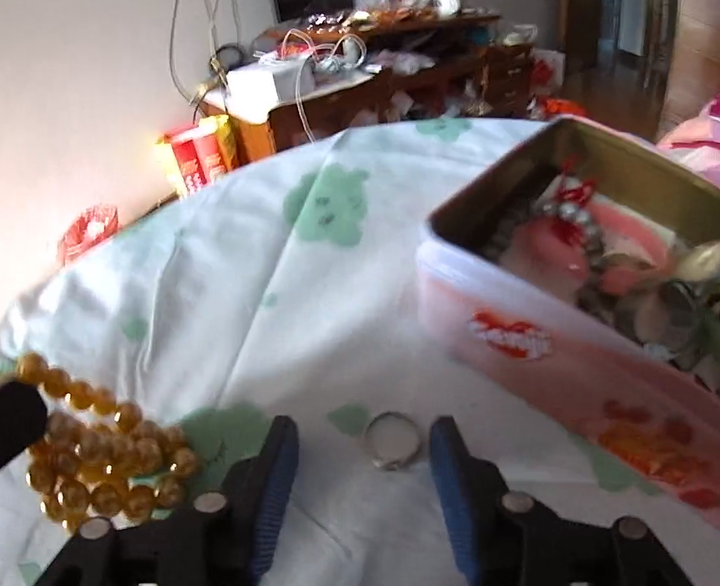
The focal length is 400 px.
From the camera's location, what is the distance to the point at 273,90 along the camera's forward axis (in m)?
0.90

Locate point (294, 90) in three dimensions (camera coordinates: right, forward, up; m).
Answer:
(-0.167, 0.927, 0.526)

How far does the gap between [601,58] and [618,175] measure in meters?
3.87

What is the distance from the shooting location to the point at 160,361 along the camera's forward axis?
0.493 ft

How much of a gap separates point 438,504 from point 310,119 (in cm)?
107.3

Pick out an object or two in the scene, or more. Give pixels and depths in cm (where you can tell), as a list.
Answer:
- pink tin box [630,404]: 9.2 cm
- small silver ring [394,450]

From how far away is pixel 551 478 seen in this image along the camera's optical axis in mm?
107

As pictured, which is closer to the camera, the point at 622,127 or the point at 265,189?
the point at 265,189

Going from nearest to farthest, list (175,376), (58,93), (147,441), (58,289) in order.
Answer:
(147,441) → (175,376) → (58,289) → (58,93)

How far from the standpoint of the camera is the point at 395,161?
0.23 meters

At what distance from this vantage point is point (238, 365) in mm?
148

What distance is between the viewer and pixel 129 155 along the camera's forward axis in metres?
1.14

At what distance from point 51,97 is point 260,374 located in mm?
1319

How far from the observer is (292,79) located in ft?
2.98

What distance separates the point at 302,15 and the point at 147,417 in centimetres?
144.9

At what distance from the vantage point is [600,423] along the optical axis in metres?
0.10

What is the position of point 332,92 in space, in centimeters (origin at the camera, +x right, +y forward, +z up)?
(-7.3, 98.8, 54.8)

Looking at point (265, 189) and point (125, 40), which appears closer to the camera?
point (265, 189)
